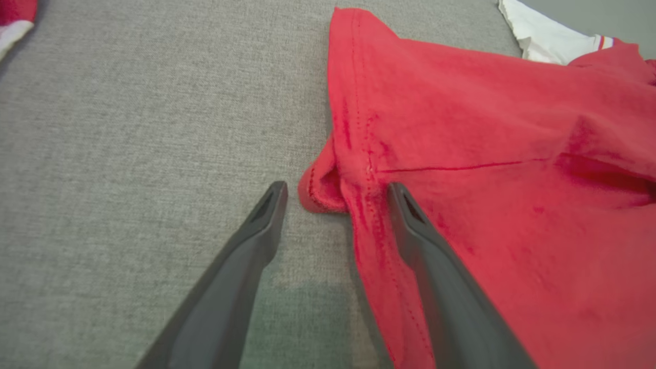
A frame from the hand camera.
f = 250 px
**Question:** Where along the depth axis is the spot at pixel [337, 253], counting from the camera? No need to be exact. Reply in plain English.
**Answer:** It's 11 cm away.

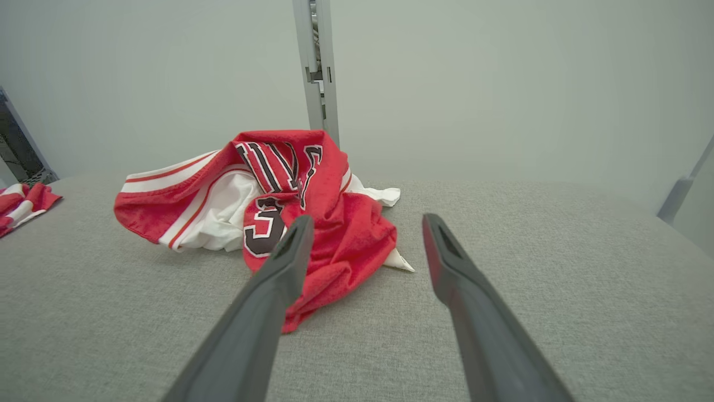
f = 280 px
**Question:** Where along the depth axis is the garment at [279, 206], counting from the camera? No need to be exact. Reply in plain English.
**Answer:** It's 26 cm away.

